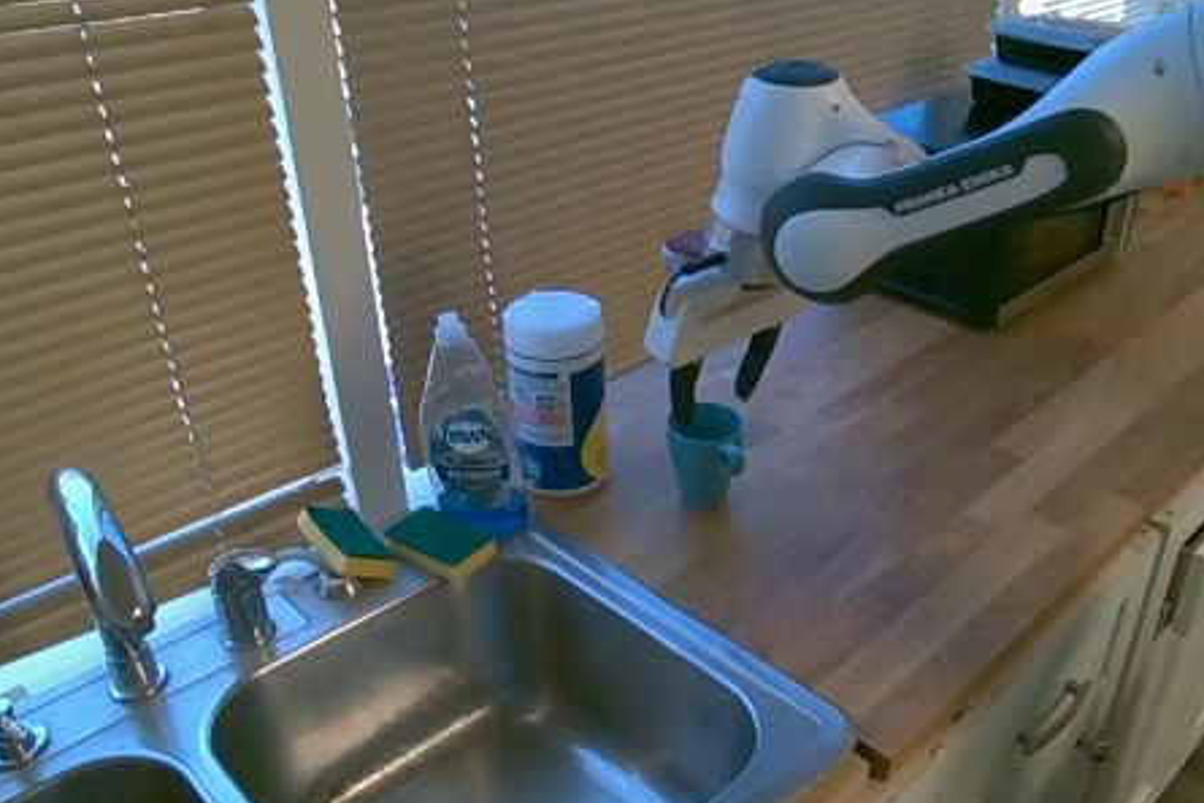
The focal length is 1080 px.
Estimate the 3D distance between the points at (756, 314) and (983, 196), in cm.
30.4
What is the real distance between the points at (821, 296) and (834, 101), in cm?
16.1
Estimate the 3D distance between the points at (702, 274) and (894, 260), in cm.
20.3
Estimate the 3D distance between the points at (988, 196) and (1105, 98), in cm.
9.1
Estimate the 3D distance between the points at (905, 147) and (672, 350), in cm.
25.3
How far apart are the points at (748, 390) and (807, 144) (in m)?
0.30
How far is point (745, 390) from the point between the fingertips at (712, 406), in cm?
4.0
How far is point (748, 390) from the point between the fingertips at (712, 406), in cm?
4.1
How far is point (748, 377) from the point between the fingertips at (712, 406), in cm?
4.7
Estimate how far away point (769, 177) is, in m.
0.87
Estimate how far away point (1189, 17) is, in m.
0.68
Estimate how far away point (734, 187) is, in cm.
89.4
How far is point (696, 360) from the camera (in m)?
0.99
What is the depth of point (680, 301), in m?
0.92
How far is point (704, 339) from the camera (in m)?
0.96
